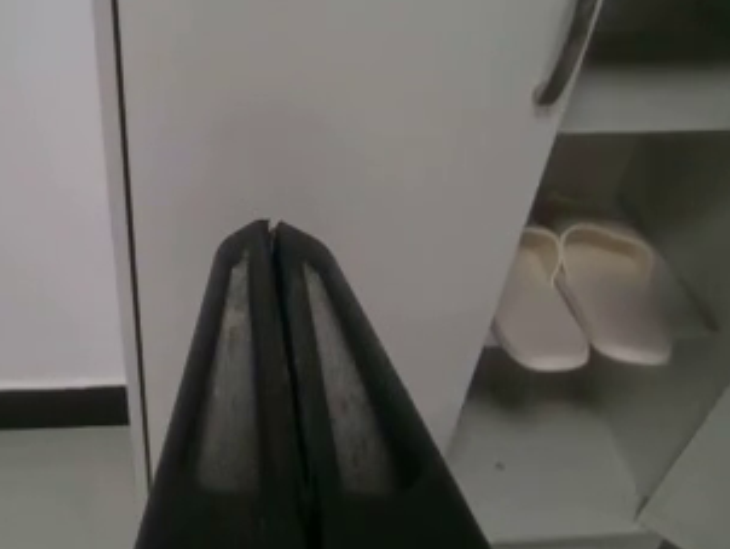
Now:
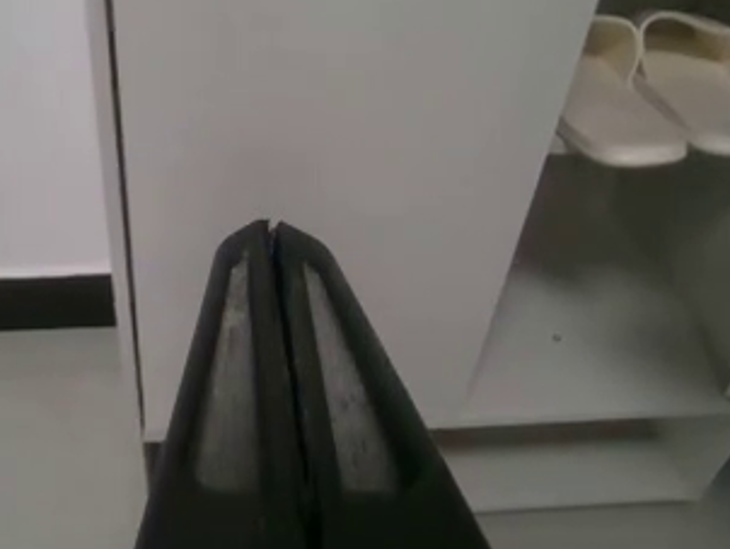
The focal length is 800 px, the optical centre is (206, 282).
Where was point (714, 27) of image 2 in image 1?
[624, 236]
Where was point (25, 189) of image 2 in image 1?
[53, 322]
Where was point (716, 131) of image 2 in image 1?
[614, 340]
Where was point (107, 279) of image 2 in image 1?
[121, 389]
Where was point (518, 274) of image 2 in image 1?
[477, 392]
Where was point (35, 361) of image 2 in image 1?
[58, 459]
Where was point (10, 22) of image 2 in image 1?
[45, 203]
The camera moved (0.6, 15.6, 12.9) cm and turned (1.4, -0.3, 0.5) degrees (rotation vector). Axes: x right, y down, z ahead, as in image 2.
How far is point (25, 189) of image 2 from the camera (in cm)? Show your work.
In image 1: (53, 322)
Lens distortion: small
With the camera's turn undone = (53, 322) rotated by (-1.4, 0.3, -0.5) degrees = (58, 343)
Shift in y = 343 − 189 = 154 px
Pixels from centre = 343 − 282 = 61 px
Depth = (focal length × move down − pixels from centre × move ahead) ÷ shift = (800 × 15.6 − 61 × 12.9) ÷ 154 = (12480 − 786.9) ÷ 154 = 11693.1 ÷ 154 = 75.9 cm
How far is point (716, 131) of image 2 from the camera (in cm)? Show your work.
In image 1: (614, 340)
Lens distortion: small
With the camera's turn undone = (614, 340) rotated by (-1.4, 0.3, -0.5) degrees = (621, 356)
Shift in y = 356 − 131 = 225 px
Pixels from centre = 356 − 282 = 74 px
Depth = (focal length × move down − pixels from centre × move ahead) ÷ shift = (800 × 15.6 − 74 × 12.9) ÷ 225 = (12480 − 954.6) ÷ 225 = 11525.4 ÷ 225 = 51.2 cm
